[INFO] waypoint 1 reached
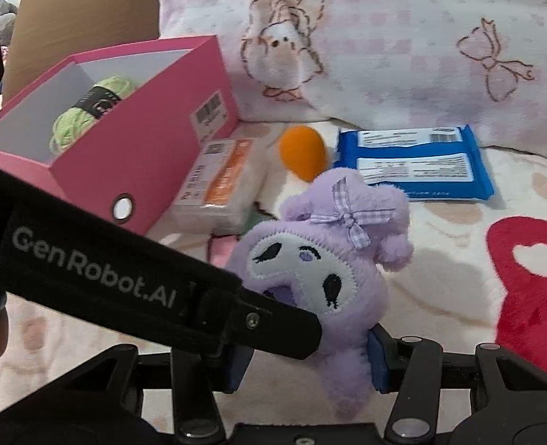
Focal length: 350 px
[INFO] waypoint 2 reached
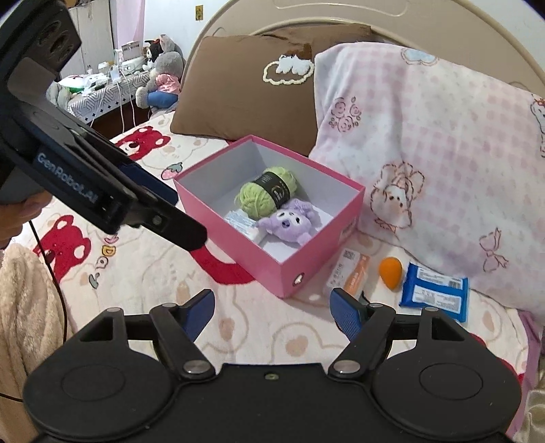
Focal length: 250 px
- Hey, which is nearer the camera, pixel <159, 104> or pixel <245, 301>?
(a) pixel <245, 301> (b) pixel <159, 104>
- a
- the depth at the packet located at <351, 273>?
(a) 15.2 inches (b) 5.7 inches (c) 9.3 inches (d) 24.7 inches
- a
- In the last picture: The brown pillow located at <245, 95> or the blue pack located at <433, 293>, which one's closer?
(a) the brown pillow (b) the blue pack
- b
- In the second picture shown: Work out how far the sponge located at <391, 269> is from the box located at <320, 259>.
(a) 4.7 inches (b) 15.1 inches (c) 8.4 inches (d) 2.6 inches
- a
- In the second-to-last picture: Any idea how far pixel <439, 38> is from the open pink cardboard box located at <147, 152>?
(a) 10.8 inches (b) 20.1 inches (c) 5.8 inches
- a
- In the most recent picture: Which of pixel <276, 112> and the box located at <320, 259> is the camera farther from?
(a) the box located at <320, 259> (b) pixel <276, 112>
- b
